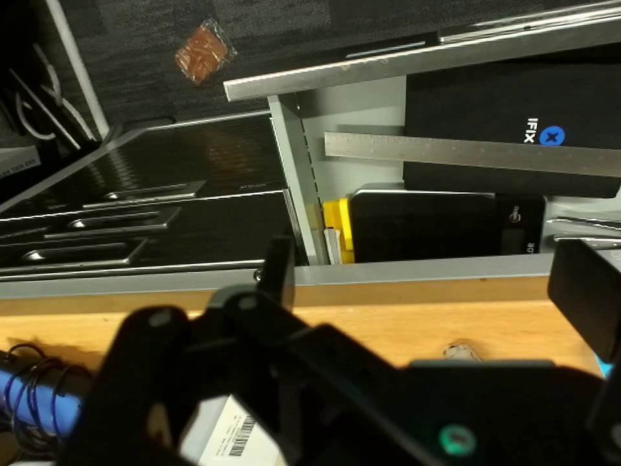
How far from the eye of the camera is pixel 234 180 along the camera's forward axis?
33.61 inches

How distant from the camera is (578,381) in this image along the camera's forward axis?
3.44 inches

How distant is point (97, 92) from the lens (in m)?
1.43

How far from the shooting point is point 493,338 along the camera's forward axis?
39.8 cm

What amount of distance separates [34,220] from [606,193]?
928 mm

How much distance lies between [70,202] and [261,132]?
416mm

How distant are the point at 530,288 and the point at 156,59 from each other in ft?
4.03

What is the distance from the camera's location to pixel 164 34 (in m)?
1.29

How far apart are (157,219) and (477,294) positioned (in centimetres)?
54.6

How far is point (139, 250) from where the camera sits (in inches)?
27.45

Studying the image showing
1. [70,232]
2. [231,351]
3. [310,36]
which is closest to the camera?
[231,351]

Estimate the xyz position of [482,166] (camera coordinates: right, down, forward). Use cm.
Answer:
(17.1, -6.6, 46.3)

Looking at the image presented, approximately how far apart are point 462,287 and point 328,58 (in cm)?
23.7

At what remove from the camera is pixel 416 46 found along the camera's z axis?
39.8 centimetres

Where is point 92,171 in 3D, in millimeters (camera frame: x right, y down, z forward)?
(-509, -145, 1148)

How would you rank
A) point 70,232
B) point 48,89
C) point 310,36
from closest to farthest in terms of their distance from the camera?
1. point 70,232
2. point 310,36
3. point 48,89

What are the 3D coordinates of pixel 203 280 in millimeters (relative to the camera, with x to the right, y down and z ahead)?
(-119, 53, 537)

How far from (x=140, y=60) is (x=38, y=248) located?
743mm

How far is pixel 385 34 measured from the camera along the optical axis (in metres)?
1.15

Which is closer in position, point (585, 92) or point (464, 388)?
point (464, 388)

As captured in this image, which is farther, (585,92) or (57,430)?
(57,430)

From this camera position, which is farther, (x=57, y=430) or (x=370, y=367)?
(x=57, y=430)

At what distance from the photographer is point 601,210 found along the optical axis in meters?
0.48
